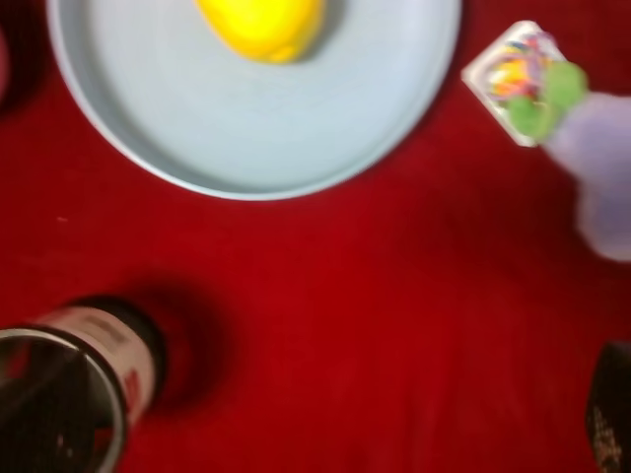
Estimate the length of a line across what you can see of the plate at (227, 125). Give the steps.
True size ~ 19.7 cm
Edge pixels: (75, 100), (432, 100)
Size in pixels = 432 - 75 = 357 px
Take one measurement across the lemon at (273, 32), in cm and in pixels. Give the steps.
True size ~ 5.3 cm
Edge pixels: (216, 32), (317, 32)
Size in pixels = 317 - 216 = 101 px
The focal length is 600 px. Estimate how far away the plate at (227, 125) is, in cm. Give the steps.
Distance from the camera = focal length * true size / size in pixels = 600 * 19.7 / 357 = 33.1 cm
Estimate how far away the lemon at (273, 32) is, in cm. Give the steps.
Distance from the camera = focal length * true size / size in pixels = 600 * 5.3 / 101 = 31.5 cm
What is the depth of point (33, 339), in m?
0.281
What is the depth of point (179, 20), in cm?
35.2
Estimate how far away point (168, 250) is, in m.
0.371
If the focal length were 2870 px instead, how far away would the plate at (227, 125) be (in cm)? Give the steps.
Distance from the camera = focal length * true size / size in pixels = 2870 * 19.7 / 357 = 158.4 cm
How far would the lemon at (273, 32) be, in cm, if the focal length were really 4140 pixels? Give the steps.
Distance from the camera = focal length * true size / size in pixels = 4140 * 5.3 / 101 = 217.2 cm
